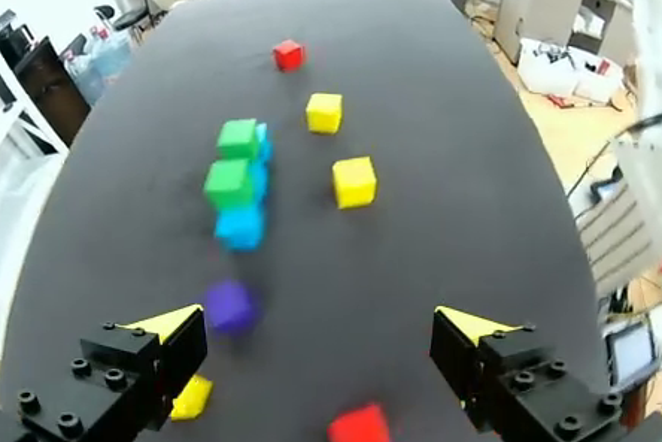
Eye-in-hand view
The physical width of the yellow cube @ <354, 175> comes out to 3.6 cm.
